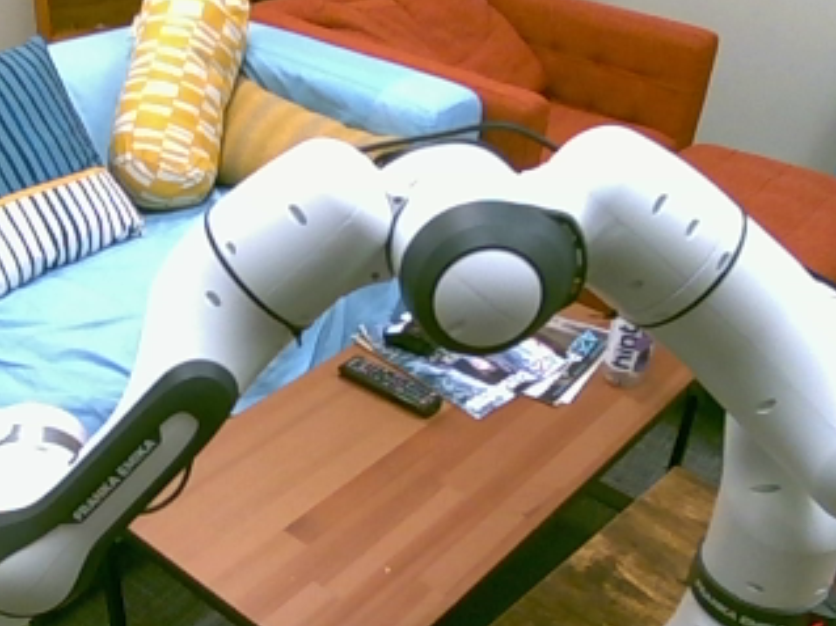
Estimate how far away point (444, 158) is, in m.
0.751
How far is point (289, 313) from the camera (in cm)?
72.9
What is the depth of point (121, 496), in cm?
74.0
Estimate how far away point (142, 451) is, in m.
0.725
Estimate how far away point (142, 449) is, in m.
0.724
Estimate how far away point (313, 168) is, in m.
0.703
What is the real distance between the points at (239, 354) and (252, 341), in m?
0.013
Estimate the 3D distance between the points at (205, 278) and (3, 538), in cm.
23.2
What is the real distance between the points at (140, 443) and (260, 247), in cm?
15.9
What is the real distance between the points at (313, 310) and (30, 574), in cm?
27.5
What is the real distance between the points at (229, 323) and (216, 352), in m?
0.022
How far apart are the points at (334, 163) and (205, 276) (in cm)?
11.7
